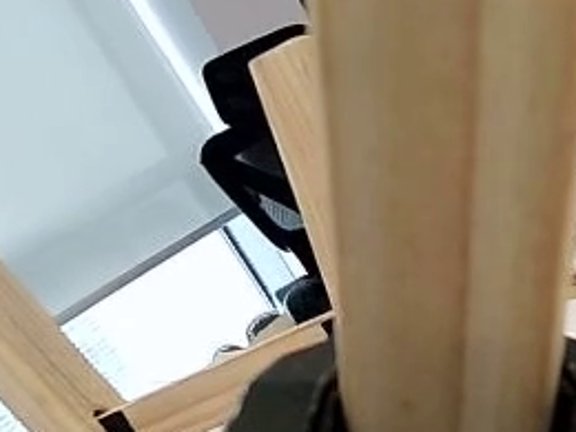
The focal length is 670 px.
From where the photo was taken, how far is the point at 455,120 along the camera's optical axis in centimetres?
6.1

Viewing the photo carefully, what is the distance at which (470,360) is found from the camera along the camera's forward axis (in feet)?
0.22

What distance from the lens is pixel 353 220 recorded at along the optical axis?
67 mm

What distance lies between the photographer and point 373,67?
62 mm

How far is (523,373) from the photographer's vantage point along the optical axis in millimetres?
66

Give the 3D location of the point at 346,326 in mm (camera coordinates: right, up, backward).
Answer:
(6, -11, -70)

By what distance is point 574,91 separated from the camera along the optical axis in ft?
0.20

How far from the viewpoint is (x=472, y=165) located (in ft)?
0.20

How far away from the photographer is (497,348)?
0.07 meters

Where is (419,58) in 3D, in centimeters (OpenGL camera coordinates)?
(1.2, 1.4, -6.0)

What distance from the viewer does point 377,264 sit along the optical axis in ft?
0.22

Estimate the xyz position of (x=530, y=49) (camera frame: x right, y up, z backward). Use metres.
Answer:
(0.021, 0.015, -0.058)
